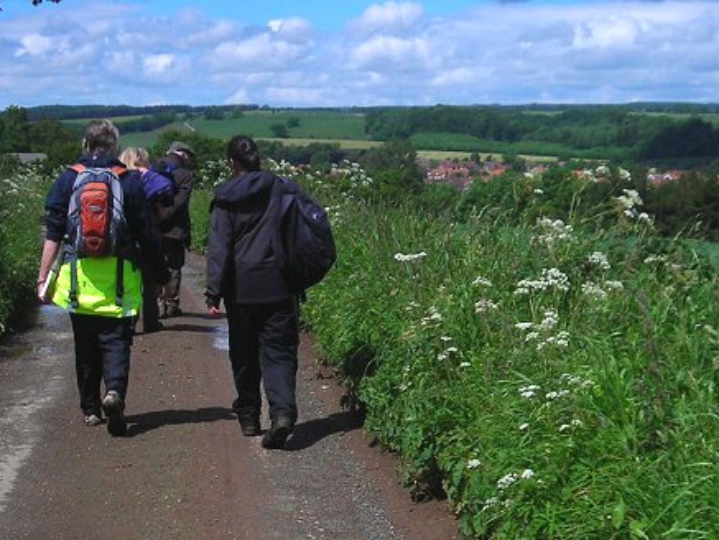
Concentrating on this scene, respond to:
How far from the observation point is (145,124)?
6208 cm

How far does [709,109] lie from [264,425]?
29586mm

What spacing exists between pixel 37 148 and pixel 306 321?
5067 centimetres

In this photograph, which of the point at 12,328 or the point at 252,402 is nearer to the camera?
the point at 252,402

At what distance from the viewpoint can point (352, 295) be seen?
34.4 feet

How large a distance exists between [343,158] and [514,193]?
7834mm

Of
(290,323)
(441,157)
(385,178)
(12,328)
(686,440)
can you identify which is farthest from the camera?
(441,157)

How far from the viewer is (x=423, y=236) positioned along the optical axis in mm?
11265

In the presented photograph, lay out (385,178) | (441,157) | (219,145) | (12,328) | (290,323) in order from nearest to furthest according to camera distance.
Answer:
(290,323), (12,328), (385,178), (441,157), (219,145)

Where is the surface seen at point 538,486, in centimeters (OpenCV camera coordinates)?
(72, 87, 564)

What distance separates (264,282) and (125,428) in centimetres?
130

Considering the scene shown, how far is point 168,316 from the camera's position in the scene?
1458cm

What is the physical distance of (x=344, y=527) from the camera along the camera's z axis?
6.76m

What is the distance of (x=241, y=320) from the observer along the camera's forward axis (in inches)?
339

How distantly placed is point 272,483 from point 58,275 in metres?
2.10

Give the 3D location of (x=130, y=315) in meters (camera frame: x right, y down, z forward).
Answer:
(-1.42, 0.28, 8.66)

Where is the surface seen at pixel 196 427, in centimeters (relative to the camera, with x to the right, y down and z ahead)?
(-104, 100, 895)

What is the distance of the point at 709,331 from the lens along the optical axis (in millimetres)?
5997

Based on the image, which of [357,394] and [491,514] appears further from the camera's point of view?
[357,394]

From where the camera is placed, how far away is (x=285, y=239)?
8492 millimetres

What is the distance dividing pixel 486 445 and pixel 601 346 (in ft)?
2.35

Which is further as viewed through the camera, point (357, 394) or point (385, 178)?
point (385, 178)

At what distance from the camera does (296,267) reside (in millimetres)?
8415
